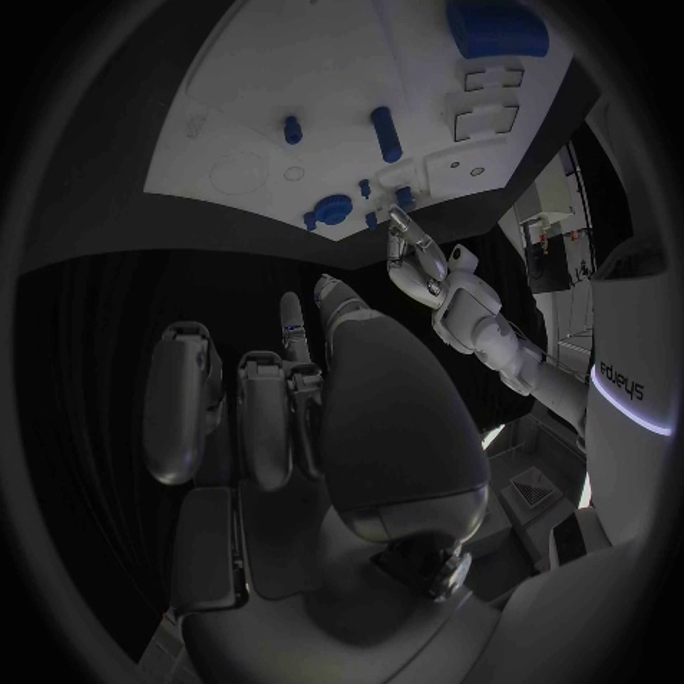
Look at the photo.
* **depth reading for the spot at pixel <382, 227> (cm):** 42.2
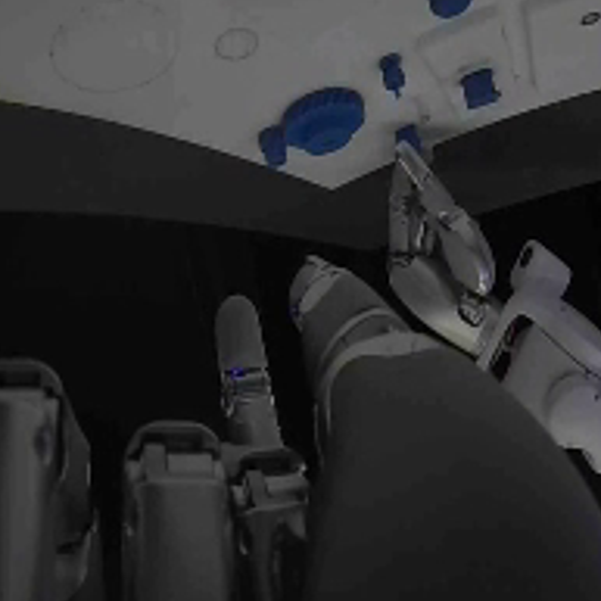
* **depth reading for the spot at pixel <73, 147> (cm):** 25.8
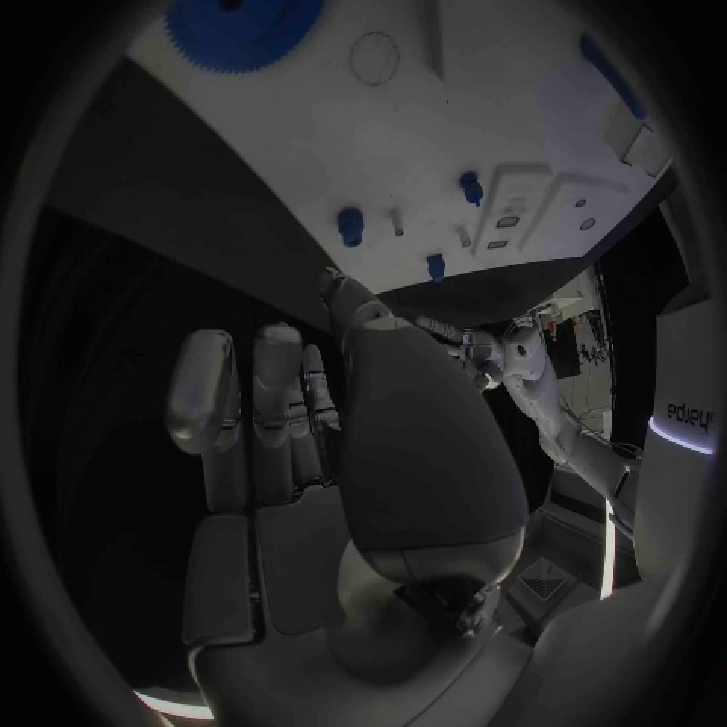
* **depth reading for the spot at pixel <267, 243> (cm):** 16.8
